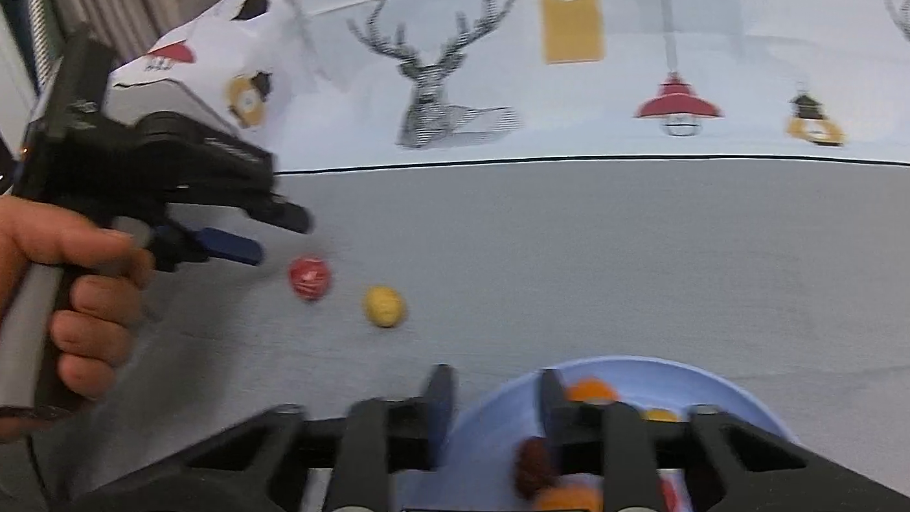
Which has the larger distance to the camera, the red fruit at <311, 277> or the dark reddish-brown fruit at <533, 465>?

red fruit

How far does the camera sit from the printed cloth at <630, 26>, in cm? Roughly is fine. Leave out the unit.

43

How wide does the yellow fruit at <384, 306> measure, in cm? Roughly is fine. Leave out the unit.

3

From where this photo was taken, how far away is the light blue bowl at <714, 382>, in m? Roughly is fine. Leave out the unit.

0.22

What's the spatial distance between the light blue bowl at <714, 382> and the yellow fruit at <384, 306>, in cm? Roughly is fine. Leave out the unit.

20

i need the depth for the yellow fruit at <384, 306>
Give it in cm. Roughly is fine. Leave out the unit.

31

